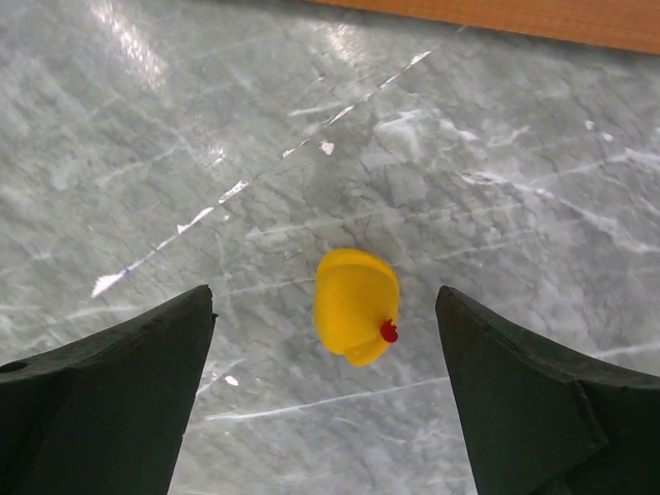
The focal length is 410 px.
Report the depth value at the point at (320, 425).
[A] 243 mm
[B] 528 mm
A
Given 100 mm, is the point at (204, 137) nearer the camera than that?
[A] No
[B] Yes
A
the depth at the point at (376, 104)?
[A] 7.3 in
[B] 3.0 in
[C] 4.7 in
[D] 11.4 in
A
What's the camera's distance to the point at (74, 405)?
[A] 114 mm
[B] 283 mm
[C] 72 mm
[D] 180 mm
C
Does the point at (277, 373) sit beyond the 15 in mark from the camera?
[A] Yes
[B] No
B
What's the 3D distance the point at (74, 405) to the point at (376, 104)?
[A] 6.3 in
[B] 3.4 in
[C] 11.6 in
A
